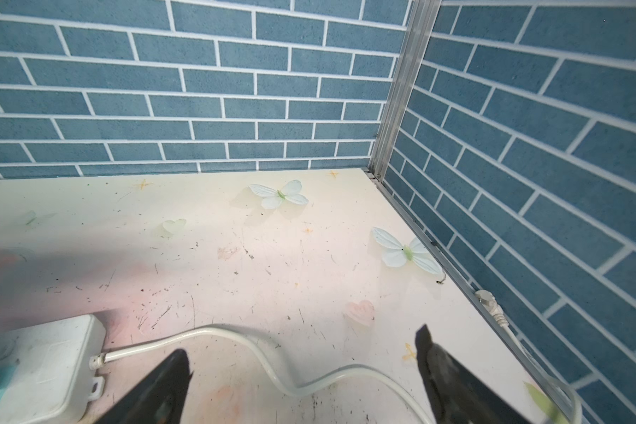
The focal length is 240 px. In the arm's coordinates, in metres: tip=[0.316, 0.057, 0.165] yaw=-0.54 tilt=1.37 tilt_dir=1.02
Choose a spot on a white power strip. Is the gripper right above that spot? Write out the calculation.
White power strip: pixel (41, 357)
Going straight down, the gripper lands: below the picture
Gap right in the picture ≈ -0.209 m
Gap up in the picture ≈ 0.049 m
Picture right, in the arm's axes = (cos(yaw), sin(yaw)) = (cos(-0.54), sin(-0.54)) = (0.858, -0.514)
Picture up, in the arm's axes = (-sin(yaw), cos(yaw)) = (0.514, 0.858)
Move = gap right × picture right + gap up × picture up = -0.209 × (0.858, -0.514) + 0.049 × (0.514, 0.858) = (-0.154, 0.149) m
Goal = tip + move = (0.316, 0.057) + (-0.154, 0.149) = (0.162, 0.206) m
Length of the move = √((-0.154)² + 0.149²) = 0.214 m
Lined up (within 0.02 m)? 0.214 ≥ 0.02, so no
